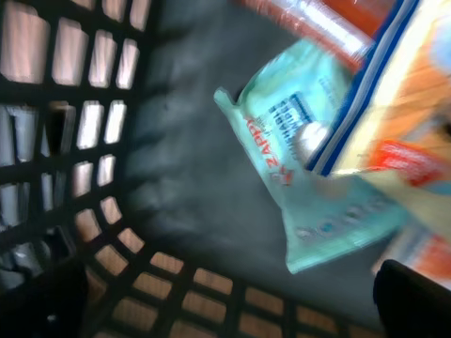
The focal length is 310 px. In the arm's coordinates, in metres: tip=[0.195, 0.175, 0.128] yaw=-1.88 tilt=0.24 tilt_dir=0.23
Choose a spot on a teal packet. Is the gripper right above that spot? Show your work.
Teal packet: pixel (292, 97)
Where the gripper would land: (248, 178)
Error right in the image ≈ 0.024 m
Error up in the image ≈ 0.053 m
Image right, in the arm's axes = (cos(yaw), sin(yaw)) = (cos(-1.88), sin(-1.88)) = (-0.304, -0.953)
Image up, in the arm's axes = (-sin(yaw), cos(yaw)) = (0.953, -0.304)
Move = error right × image right + error up × image up = 0.024 × (-0.304, -0.953) + 0.053 × (0.953, -0.304) = (0.043, -0.039) m
New position = tip + move = (0.195, 0.175) + (0.043, -0.039) = (0.238, 0.136) m
Distance to move = √(0.043² + (-0.039)²) = 0.058 m
Lined up (within 0.02 m)? 0.058 ≥ 0.02, so no
